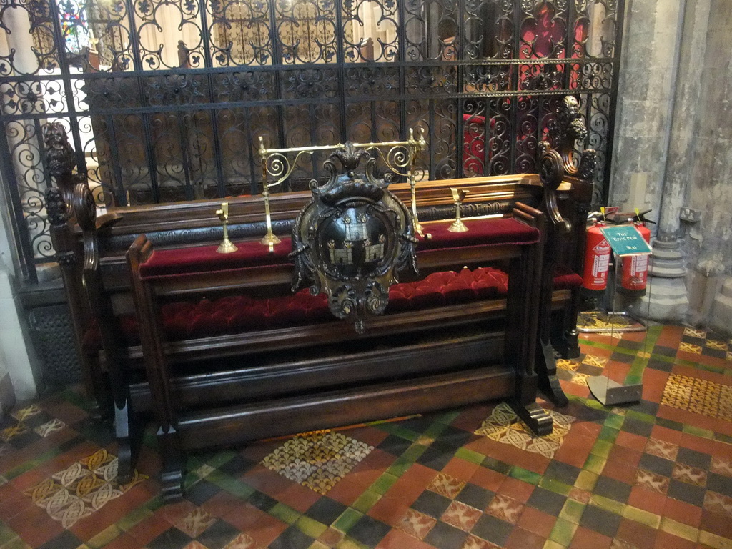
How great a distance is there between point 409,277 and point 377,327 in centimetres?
46

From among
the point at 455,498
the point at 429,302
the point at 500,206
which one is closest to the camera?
the point at 455,498

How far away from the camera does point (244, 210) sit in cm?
363

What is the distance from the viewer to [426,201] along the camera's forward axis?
12.6ft

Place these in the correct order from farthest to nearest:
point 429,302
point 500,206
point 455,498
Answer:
point 500,206 > point 429,302 > point 455,498

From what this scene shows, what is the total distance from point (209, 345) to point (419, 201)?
1694 mm

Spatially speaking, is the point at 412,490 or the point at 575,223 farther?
the point at 575,223

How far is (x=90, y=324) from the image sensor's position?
3.30m

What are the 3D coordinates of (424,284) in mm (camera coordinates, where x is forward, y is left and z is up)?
(3484, -355, -59)

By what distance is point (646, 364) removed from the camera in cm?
396

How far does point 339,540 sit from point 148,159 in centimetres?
269

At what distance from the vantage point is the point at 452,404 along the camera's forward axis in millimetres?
3334

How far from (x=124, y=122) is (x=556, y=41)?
3.26 m

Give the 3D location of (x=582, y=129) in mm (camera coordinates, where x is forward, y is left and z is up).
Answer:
(3959, -1495, 1006)

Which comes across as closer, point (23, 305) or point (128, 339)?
point (128, 339)

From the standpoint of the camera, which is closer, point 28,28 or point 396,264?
point 396,264

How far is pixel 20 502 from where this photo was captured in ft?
9.34

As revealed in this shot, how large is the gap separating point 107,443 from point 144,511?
71 centimetres

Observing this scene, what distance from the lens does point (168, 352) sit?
116 inches

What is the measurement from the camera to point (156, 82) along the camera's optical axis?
3.72m

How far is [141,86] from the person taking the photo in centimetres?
369

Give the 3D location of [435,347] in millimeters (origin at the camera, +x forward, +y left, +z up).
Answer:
(3316, -404, -420)

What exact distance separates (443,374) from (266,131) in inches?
82.2
